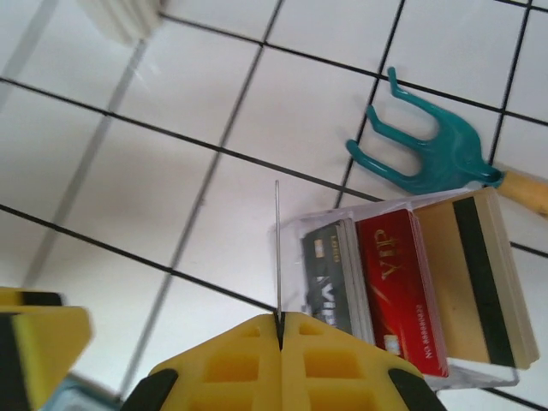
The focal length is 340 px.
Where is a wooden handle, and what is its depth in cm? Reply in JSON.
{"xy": [526, 190], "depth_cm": 23.2}
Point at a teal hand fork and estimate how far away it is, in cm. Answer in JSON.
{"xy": [451, 158], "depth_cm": 24.8}
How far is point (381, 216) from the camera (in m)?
0.194
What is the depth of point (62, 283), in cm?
25.0
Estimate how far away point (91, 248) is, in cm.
25.5
